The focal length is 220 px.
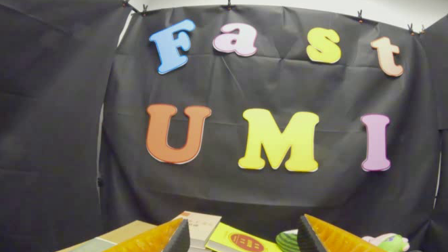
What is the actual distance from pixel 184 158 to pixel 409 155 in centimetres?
111.5

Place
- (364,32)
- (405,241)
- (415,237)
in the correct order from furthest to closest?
(364,32) > (415,237) > (405,241)

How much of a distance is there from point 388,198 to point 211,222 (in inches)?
32.83

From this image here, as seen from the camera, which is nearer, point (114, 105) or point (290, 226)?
point (290, 226)

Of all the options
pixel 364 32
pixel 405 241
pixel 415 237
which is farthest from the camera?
pixel 364 32

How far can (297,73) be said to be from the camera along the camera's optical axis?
1000 mm

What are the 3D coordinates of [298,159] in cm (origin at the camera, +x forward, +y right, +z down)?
(92.0, 32.5, 16.3)

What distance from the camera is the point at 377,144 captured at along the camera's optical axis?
2.799ft

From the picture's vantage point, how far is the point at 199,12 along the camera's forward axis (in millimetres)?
1203

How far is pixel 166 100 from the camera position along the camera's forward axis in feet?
3.660

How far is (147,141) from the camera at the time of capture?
42.32 inches

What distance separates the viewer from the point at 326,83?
967 mm

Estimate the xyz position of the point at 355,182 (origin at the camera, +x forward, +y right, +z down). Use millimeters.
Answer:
(843, 588, 285)

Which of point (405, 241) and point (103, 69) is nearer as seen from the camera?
point (405, 241)

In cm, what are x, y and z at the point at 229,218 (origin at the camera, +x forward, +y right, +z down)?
(91.5, 1.8, 47.2)

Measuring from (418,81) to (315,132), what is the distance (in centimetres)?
72.1

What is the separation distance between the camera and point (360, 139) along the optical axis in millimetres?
875

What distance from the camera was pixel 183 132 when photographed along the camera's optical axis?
1047mm

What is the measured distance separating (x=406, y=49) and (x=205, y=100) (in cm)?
120.4

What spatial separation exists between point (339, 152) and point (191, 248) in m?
0.755

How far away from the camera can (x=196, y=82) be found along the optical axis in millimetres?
1103

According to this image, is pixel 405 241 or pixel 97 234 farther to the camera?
pixel 97 234

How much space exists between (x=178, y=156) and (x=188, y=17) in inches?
37.47
